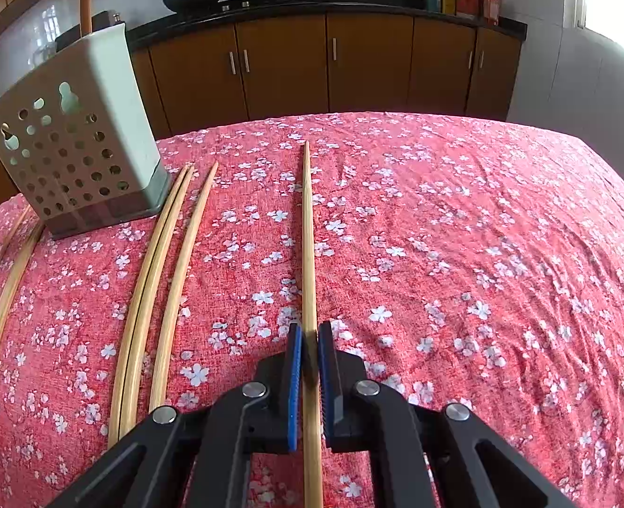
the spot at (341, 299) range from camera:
14 cm
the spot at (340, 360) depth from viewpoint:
9 cm
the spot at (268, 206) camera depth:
19 cm
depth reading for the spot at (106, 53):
11 cm
